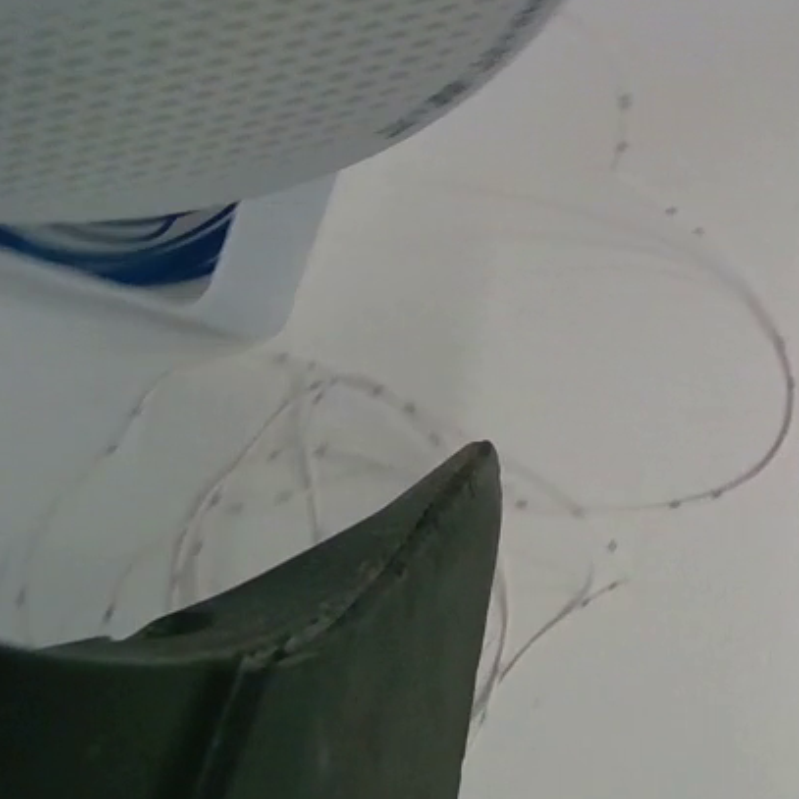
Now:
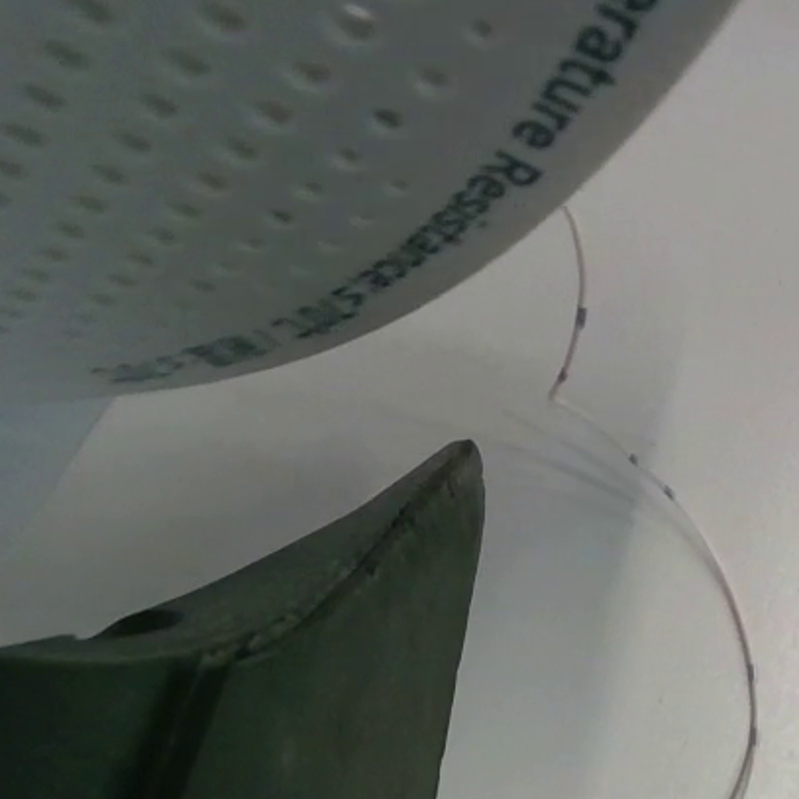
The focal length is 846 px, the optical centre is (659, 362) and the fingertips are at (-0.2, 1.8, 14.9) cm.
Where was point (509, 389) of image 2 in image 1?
[580, 164]
